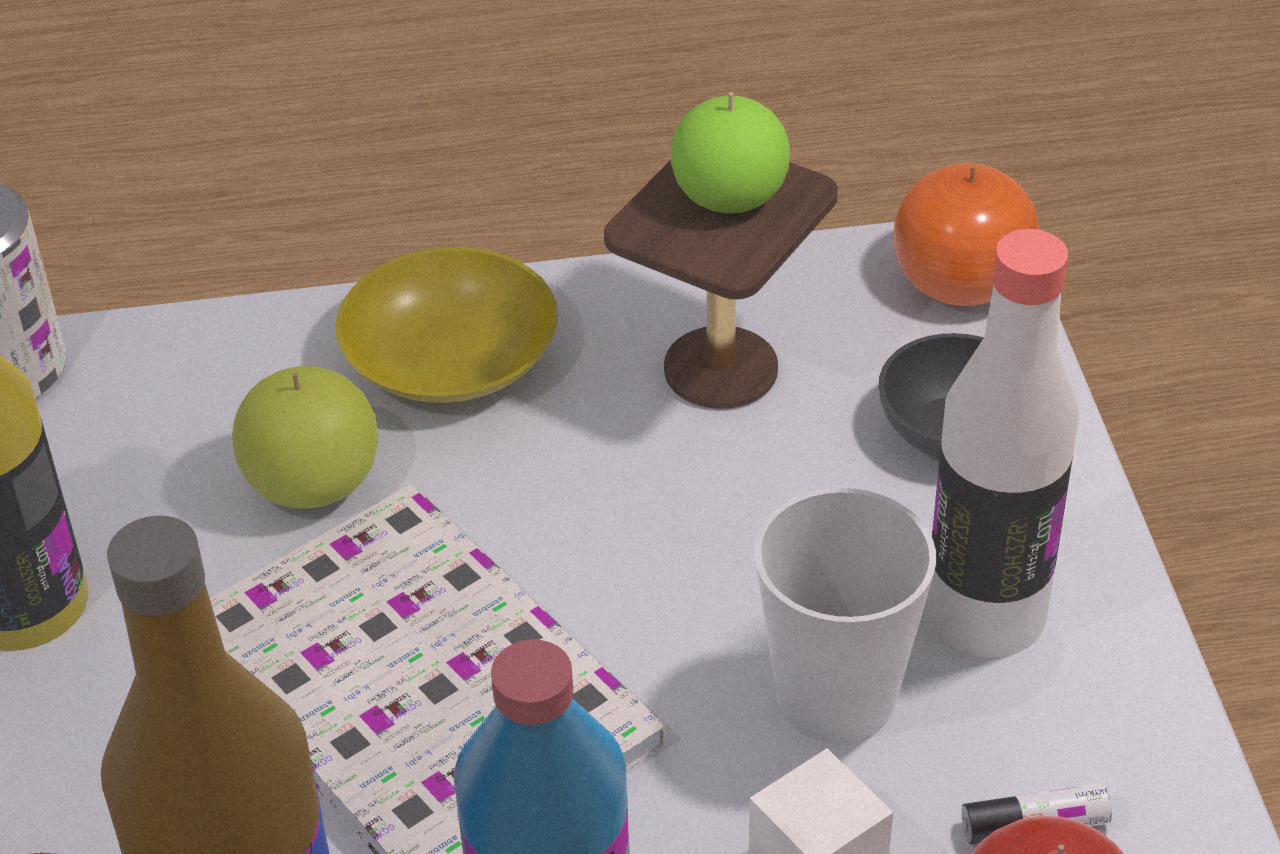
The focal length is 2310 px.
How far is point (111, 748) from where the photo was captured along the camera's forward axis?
32.89 inches

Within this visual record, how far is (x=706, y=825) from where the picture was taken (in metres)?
1.050

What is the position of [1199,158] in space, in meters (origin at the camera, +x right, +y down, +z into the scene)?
(0.587, -0.282, 2.423)

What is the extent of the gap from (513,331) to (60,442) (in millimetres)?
252

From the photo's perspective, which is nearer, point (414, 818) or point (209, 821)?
point (209, 821)

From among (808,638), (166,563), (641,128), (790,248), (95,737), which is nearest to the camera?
(166,563)

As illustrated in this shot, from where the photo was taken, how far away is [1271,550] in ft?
6.648

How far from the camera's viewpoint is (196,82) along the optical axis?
8.381 feet

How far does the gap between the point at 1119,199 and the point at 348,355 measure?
132.5cm

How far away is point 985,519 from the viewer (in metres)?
1.052

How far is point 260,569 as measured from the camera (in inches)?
45.18

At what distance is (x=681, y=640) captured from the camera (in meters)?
1.129

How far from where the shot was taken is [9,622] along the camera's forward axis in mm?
1118

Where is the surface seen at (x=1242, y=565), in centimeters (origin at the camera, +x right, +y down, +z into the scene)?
(52.6, 12.1, 201.4)

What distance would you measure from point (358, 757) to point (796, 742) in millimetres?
204

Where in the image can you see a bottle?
(540, 765)

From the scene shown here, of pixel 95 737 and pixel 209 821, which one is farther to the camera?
pixel 95 737

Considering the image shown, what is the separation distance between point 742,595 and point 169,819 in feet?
1.308
